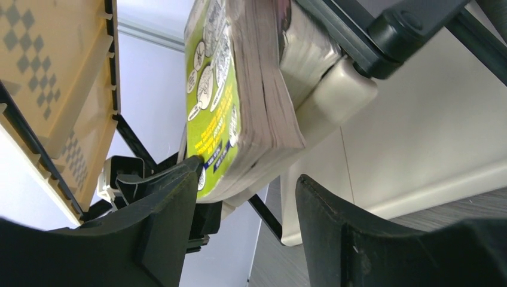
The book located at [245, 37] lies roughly 8 cm from the fingertips.
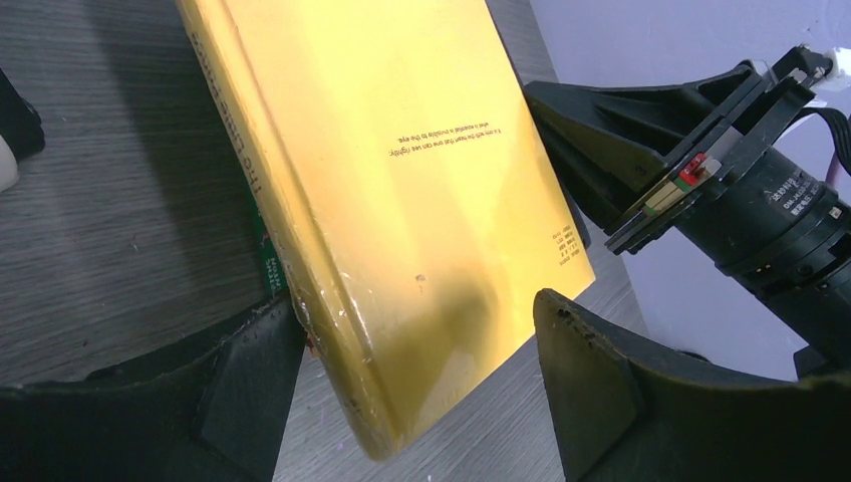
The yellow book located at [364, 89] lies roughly 7 cm from the fingertips.
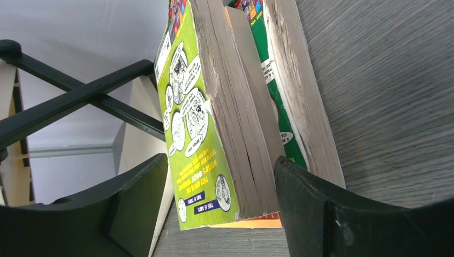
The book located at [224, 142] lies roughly 2 cm from the fingertips.
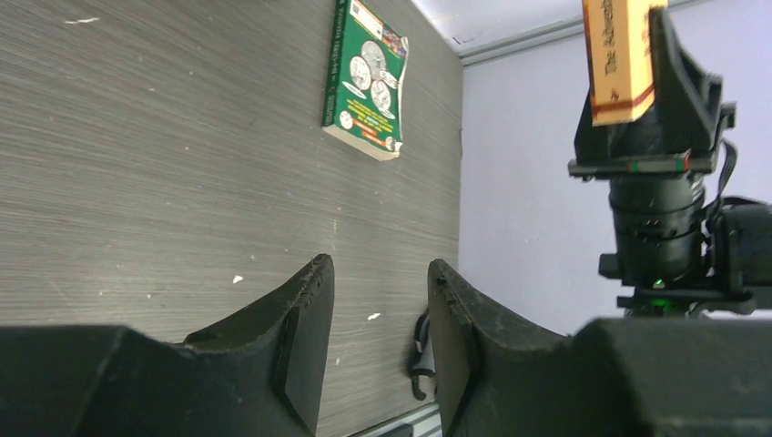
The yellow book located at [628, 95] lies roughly 14 cm from the fingertips.
